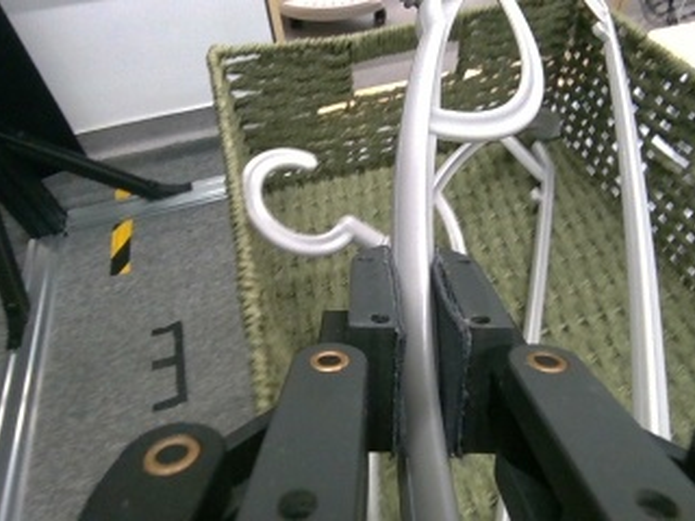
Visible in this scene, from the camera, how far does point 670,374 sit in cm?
25.6

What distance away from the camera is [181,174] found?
1.409m

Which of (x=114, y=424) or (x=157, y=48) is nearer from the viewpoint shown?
(x=114, y=424)

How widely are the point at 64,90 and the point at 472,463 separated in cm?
139.2

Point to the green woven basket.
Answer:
[272,140]

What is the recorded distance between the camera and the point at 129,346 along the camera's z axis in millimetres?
1052

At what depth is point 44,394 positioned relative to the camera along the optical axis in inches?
39.16

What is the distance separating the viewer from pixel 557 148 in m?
0.379

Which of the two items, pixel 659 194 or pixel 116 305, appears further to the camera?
pixel 116 305

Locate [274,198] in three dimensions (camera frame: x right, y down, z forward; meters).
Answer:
(-0.057, -0.048, 0.371)

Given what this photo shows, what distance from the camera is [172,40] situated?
124.7cm

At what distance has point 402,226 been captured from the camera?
0.102 metres

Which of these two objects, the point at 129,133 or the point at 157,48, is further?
the point at 129,133

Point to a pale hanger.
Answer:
(413,163)

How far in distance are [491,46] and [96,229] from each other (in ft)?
4.079

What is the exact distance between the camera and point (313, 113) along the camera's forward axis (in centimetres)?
34.3

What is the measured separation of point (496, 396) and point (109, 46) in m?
1.412

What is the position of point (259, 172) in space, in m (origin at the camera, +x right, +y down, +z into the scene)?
(-0.043, -0.043, 0.234)

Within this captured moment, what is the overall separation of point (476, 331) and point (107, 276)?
1269 millimetres
